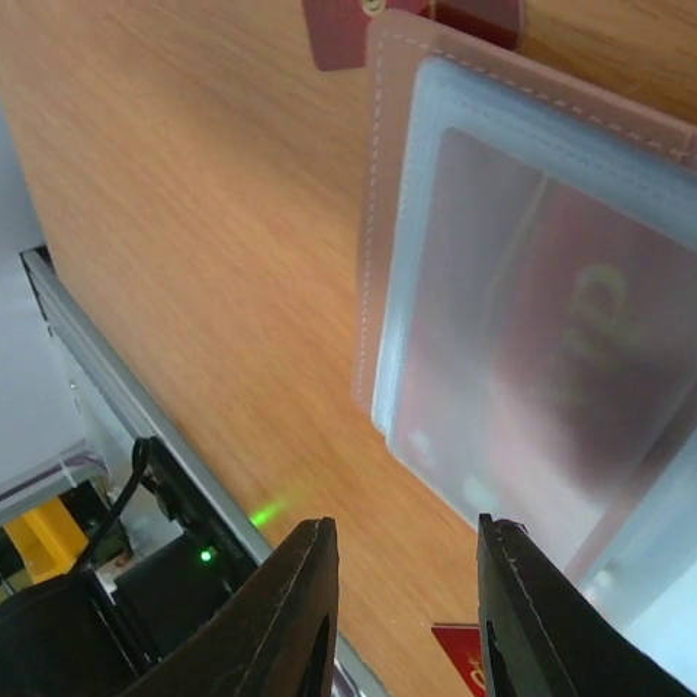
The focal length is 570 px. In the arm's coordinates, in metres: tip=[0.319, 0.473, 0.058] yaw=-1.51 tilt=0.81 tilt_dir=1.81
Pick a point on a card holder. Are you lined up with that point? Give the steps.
Card holder: at (590, 269)
Where the gripper would land if lowered vertically: (518, 456)
Error right in the image ≈ 0.009 m
Error up in the image ≈ 0.044 m
Image right, in the arm's axes = (cos(yaw), sin(yaw)) = (cos(-1.51), sin(-1.51)) = (0.061, -0.998)
Image up, in the arm's axes = (-sin(yaw), cos(yaw)) = (0.998, 0.061)
Move = error right · image right + error up · image up = 0.009 · (0.061, -0.998) + 0.044 · (0.998, 0.061) = (0.044, -0.006) m
Target = tip + move = (0.319, 0.473) + (0.044, -0.006) = (0.363, 0.467) m
Length of the move = √(0.044² + (-0.006)²) = 0.044 m
Lined up (within 0.02 m)? 0.044 ≥ 0.02, so no
